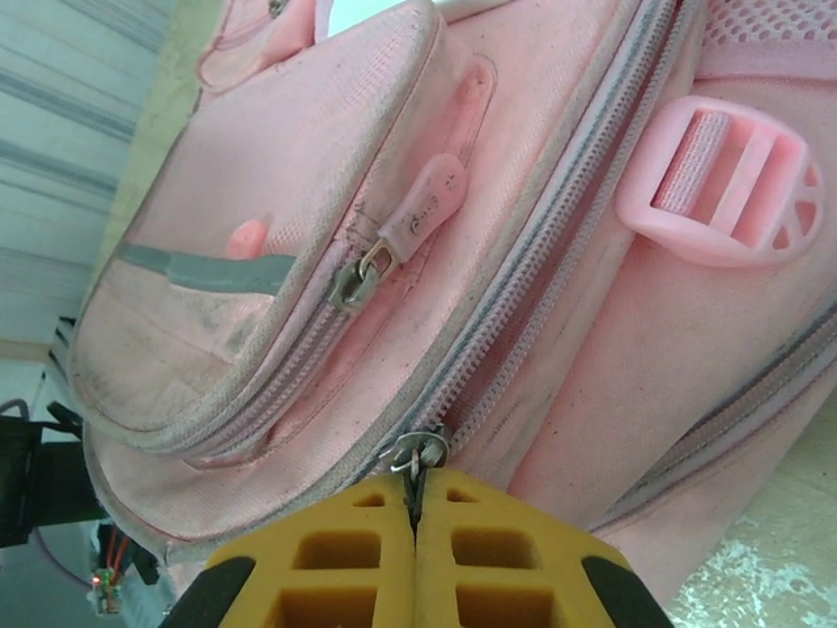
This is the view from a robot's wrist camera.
What's the pink buckle seen at (722,183)'s width? In meters, please.
About 0.041m
Find the distance between the pink buckle seen at (722,183) and the bag seen at (382,245). In meters, please.
About 0.071m
